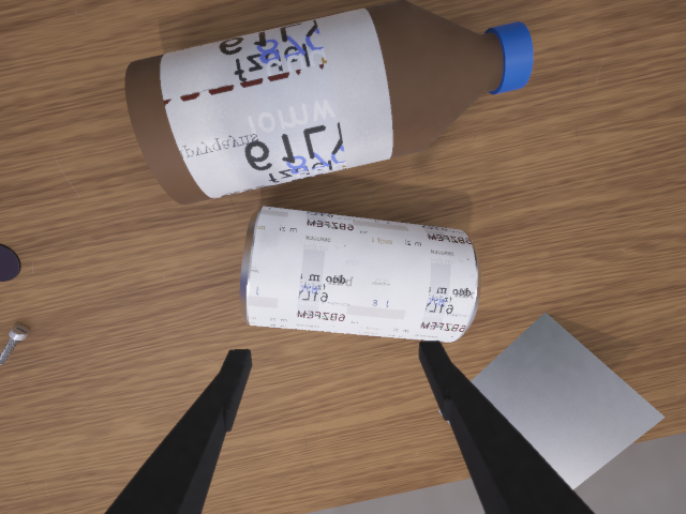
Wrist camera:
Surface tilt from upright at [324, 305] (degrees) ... 81
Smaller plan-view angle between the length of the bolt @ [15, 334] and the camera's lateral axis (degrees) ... 51
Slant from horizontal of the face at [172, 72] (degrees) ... 43
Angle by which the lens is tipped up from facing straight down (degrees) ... 20
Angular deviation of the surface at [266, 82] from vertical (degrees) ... 73
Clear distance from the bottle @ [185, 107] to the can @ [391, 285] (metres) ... 0.010
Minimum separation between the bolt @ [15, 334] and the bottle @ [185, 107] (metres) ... 0.152
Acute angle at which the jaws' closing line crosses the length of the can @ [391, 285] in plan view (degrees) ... 9
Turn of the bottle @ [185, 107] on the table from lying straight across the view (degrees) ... 12
